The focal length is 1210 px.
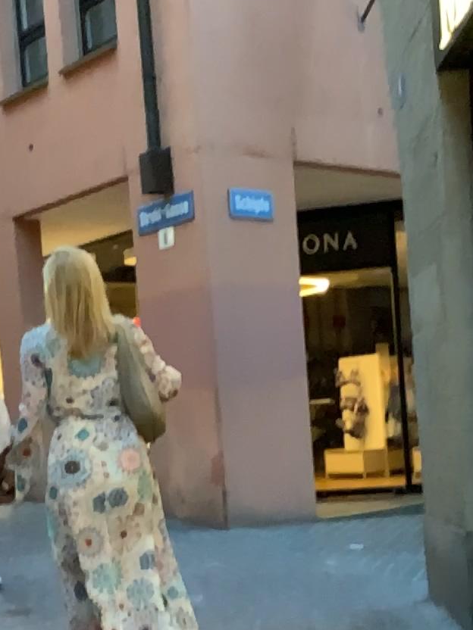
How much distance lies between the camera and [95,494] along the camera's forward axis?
4.10 meters

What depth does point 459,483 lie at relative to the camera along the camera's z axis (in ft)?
16.1

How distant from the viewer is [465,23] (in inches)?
175

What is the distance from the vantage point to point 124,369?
420cm

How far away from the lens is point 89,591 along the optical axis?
4.05m
